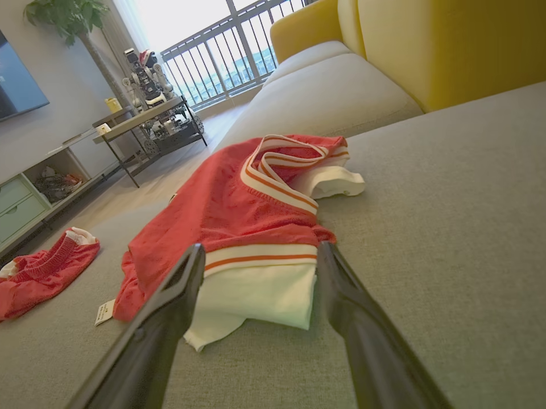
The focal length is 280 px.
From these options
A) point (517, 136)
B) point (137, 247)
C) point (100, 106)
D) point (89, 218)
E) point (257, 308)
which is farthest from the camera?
point (100, 106)

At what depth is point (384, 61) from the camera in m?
0.942

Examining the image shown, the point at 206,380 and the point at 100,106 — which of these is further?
the point at 100,106

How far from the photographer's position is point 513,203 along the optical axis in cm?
21.0

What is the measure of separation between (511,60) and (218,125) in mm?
2924

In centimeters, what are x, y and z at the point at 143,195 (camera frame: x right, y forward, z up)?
(-95.2, 201.2, 6.5)

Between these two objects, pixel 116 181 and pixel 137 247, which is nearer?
pixel 137 247

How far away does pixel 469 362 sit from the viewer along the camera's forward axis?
0.462ft

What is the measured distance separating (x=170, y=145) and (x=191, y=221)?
9.747 ft

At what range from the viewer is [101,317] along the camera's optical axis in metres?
0.272

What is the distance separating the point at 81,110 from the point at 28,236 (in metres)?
1.512

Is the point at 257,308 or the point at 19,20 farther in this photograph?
the point at 19,20

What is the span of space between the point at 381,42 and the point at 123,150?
2.859m

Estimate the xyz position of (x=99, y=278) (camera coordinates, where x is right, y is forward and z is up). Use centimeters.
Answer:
(-22.9, 34.8, -9.6)

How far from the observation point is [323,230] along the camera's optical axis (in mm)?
231

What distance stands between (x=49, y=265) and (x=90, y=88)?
349.4 cm

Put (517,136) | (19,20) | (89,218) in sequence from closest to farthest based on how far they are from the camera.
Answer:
(517,136)
(89,218)
(19,20)

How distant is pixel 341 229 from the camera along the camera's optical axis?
250mm

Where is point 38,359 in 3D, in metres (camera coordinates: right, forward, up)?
(-0.244, 0.259, -0.161)

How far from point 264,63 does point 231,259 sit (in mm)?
3966

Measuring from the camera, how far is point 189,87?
3953mm

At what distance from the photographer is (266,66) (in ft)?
12.213

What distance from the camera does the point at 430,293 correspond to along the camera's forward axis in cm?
17.5
